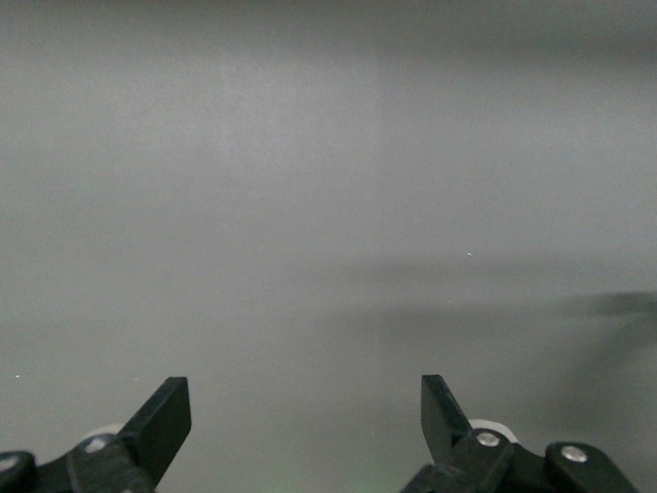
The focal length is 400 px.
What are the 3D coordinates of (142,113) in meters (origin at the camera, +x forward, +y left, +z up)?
(0.552, 0.265, 0.192)

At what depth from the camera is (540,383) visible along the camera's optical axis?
63.6 centimetres

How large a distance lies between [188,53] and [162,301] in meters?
0.36

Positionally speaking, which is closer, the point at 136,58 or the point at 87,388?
the point at 136,58

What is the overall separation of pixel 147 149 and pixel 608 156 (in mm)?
658

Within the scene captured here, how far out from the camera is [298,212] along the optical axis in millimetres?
580

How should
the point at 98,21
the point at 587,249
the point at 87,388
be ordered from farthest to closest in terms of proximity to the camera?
the point at 87,388 → the point at 587,249 → the point at 98,21

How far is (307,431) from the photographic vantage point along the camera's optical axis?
652mm

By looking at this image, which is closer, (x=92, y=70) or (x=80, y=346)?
(x=92, y=70)

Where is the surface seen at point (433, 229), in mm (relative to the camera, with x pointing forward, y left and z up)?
(586, -150, 31)

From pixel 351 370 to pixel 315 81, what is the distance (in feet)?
1.42

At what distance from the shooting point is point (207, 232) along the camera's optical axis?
58.5 cm

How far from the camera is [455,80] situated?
1.786 ft

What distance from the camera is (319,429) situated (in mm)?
651

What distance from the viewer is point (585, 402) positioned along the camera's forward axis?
64.2 centimetres

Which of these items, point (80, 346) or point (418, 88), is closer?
point (418, 88)

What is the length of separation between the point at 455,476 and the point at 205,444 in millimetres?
676

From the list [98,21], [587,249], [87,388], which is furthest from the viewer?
[87,388]

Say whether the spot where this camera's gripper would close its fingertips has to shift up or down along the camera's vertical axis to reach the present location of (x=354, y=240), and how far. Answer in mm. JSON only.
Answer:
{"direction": "up", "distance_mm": 77}

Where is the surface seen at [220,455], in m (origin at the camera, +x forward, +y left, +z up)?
(0.661, 0.186, -0.342)

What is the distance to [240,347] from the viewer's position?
0.62 meters

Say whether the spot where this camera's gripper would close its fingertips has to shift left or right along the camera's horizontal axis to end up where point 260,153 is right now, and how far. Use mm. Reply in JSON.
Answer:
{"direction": "left", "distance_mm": 91}

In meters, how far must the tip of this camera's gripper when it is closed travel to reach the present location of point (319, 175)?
0.44

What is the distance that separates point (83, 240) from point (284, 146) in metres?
0.33

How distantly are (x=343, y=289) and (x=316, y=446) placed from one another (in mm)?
275

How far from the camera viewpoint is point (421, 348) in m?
0.62

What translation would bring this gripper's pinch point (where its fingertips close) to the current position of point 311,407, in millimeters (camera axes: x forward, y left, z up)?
(479, 22, -191)
